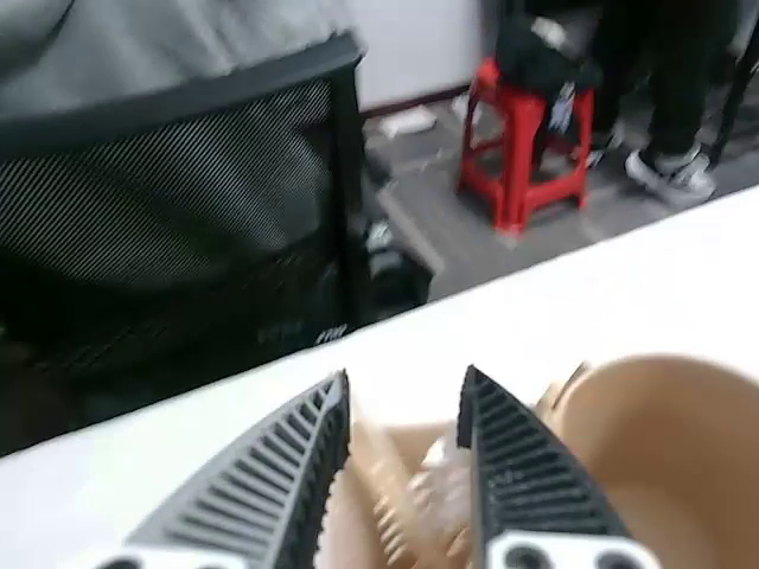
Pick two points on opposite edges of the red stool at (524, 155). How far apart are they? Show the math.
Real size: about 37.7 cm
Endpoints: (516, 231), (532, 95)
Apparent size = sqrt((532 - 516)^2 + (231 - 95)^2) = 137 px
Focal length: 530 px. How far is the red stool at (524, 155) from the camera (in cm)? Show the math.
Distance from the camera = focal length * real size / apparent size = 530 * 37.7 / 137 = 145.8 cm
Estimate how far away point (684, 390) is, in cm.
18.4
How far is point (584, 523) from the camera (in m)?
0.082
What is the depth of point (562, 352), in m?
0.394
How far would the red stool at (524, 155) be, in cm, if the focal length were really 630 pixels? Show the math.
Distance from the camera = focal length * real size / apparent size = 630 * 37.7 / 137 = 173.4 cm
